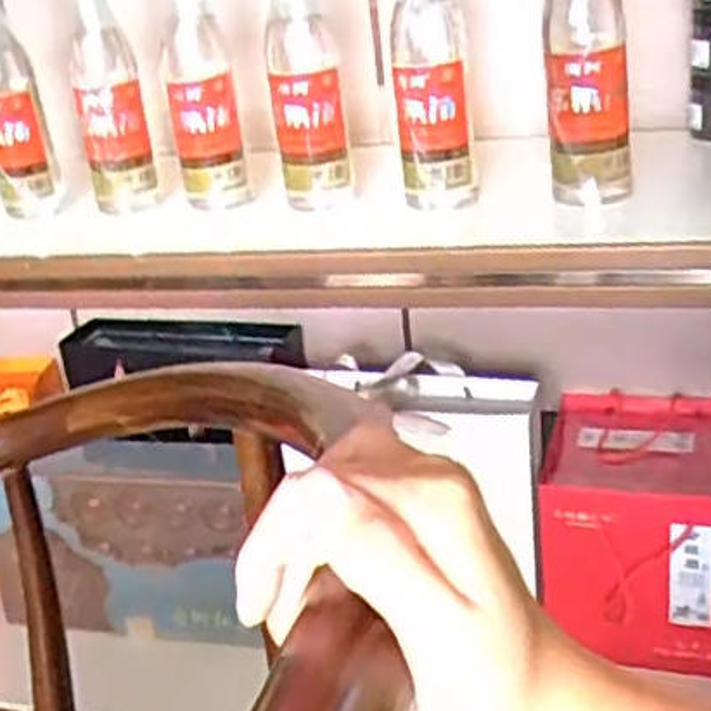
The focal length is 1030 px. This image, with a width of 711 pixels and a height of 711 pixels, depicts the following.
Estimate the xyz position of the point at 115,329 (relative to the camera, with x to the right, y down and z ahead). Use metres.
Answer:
(-0.316, -0.034, 1.338)

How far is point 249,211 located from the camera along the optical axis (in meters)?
0.99

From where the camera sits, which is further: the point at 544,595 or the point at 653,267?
the point at 544,595

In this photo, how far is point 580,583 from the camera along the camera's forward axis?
1112 mm

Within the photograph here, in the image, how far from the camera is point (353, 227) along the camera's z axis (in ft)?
3.27

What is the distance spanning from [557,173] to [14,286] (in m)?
0.53

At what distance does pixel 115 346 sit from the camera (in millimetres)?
1339

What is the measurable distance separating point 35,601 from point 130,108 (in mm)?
496

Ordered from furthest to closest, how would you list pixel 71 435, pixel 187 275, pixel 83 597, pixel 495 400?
pixel 83 597
pixel 495 400
pixel 187 275
pixel 71 435

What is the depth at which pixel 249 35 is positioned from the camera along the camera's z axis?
1.10 m

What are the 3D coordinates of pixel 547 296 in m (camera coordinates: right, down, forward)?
(0.153, -0.047, 0.821)

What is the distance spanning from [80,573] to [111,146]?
535mm

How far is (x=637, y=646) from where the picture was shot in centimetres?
112.8

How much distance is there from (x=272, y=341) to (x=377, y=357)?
13.4 cm

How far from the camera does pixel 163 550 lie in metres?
1.22

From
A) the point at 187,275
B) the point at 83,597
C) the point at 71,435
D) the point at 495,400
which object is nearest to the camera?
the point at 71,435

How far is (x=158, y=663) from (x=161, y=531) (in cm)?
19.1

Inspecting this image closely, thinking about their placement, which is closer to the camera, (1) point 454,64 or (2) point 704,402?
(1) point 454,64

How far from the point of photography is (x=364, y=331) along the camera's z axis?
1.25 meters

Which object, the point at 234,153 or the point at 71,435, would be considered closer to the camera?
the point at 71,435

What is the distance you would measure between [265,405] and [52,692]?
1.132 feet

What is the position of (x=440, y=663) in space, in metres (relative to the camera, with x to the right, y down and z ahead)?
(0.023, 0.084, 0.282)

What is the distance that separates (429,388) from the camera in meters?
1.16
